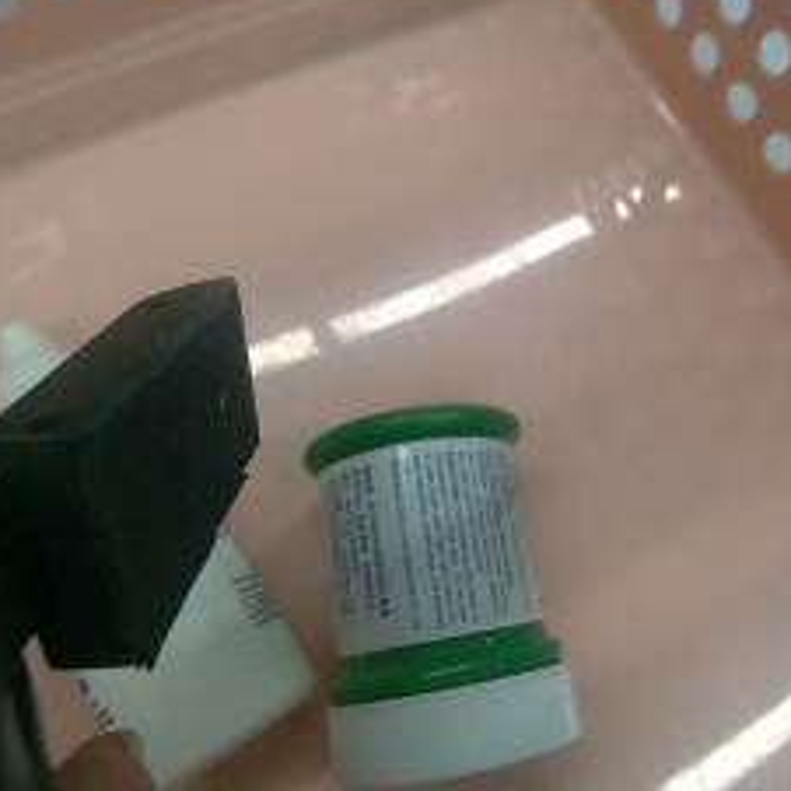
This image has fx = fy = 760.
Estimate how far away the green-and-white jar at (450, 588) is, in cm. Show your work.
Real size ≈ 3.1 cm
Opposite edges: (336, 612), (532, 572)
Size in pixels = √((532 - 336)² + (612 - 572)²) = 200 px
Depth = focal length · real size / size in pixels = 760 · 3.1 / 200 = 11.8 cm
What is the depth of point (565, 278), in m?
0.17
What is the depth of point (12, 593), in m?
0.07
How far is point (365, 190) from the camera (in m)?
0.17
